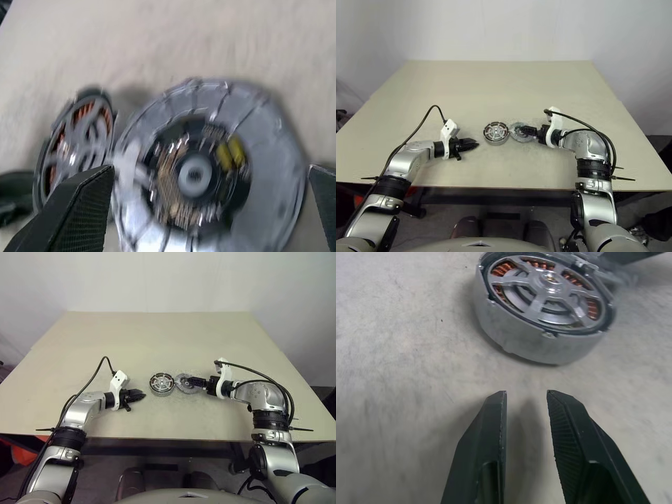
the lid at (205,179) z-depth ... 12 cm.
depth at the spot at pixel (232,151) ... 12 cm.
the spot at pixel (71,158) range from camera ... 18 cm.
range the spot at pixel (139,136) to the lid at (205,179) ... 4 cm.
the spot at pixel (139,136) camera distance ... 15 cm.
